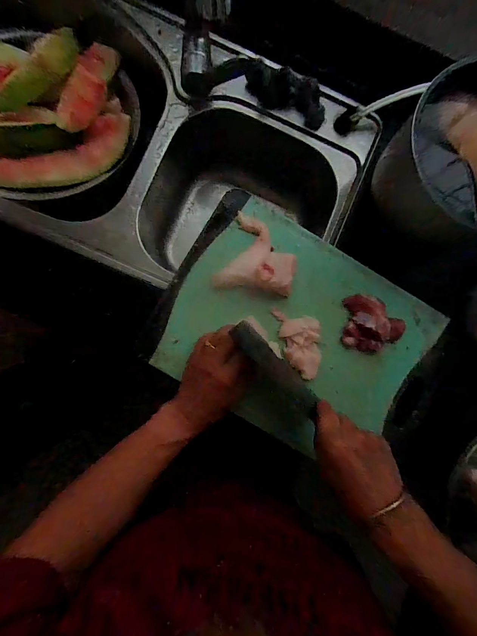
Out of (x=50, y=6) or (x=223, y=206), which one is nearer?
(x=223, y=206)

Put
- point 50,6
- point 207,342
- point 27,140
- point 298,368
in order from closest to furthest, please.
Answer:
point 207,342, point 298,368, point 27,140, point 50,6

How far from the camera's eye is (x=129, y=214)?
1.571 feet

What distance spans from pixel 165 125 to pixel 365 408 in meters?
0.565

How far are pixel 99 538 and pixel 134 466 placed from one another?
69 millimetres

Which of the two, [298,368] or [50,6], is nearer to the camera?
[298,368]

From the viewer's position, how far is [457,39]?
421 millimetres

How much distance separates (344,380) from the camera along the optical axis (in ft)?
1.454

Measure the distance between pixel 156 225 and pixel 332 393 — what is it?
0.452 m

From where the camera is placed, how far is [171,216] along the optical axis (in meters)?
0.622

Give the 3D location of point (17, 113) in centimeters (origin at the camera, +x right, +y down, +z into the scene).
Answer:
(-37.3, -34.5, 48.6)

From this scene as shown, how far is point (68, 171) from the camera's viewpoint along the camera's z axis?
528mm

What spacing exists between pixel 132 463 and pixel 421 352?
1.463ft

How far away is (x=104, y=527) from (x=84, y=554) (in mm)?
25

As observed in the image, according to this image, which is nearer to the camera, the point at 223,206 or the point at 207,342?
the point at 207,342

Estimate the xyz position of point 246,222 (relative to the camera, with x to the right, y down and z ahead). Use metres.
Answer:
(0.012, -0.144, 0.436)

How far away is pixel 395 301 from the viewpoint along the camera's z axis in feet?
1.498

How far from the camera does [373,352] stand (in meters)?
0.441

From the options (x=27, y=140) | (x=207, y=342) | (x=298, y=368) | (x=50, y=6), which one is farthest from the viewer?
(x=50, y=6)

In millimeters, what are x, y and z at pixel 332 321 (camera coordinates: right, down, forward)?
(147, 5, 452)

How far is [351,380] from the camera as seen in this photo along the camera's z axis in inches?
17.44

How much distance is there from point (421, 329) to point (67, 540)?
0.527 metres

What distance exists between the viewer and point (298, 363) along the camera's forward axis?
0.429m
